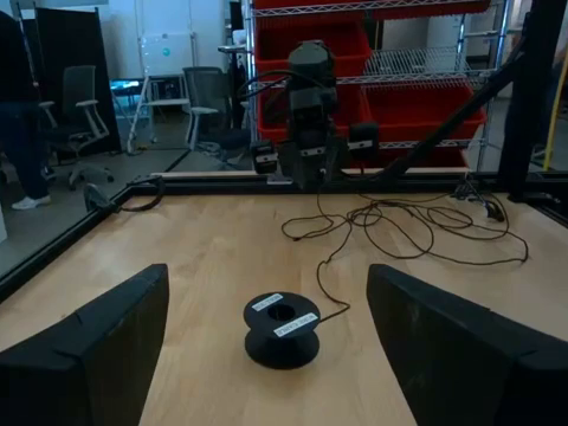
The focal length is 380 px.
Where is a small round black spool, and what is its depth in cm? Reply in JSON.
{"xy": [285, 353], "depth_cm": 33.2}
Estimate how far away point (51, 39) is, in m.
3.52
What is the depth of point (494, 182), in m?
0.70
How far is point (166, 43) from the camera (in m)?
4.81
